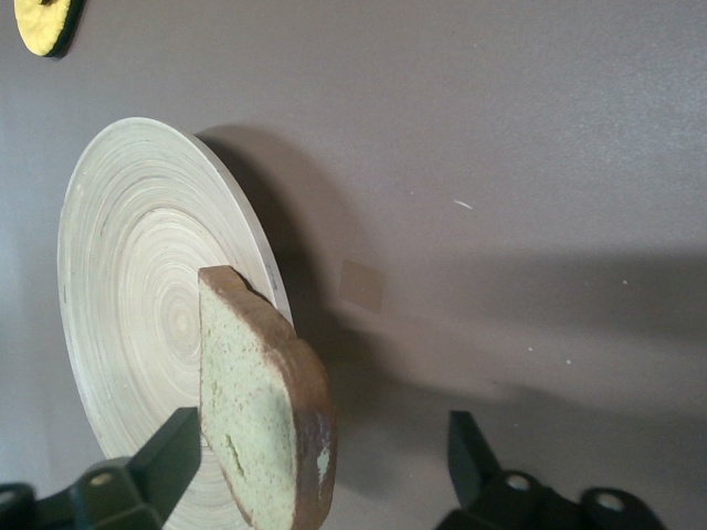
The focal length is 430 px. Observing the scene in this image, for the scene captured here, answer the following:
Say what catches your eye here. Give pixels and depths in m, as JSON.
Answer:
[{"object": "bread", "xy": [260, 410], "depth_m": 0.194}, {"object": "plate", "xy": [134, 277], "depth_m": 0.360}]

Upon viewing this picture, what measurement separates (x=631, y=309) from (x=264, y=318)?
0.152m

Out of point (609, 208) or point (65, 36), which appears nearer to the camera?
point (609, 208)

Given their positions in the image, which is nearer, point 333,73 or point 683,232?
point 683,232

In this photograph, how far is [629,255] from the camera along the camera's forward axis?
15.8cm

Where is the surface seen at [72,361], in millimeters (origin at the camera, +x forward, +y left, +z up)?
(392, 263, -88)

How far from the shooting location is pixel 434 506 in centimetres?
22.4

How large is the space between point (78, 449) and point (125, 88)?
17.82 inches

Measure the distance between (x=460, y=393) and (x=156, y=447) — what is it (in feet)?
0.452

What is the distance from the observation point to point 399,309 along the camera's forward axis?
222 millimetres

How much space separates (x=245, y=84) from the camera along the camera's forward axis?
27.1cm

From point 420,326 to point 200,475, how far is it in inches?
8.35

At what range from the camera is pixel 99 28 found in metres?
0.374

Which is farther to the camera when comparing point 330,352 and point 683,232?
point 330,352

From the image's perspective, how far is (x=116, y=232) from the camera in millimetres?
354

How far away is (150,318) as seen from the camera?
0.355 metres

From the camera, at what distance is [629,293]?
0.524 ft

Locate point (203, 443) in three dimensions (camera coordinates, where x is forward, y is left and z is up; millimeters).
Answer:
(306, 110, -127)
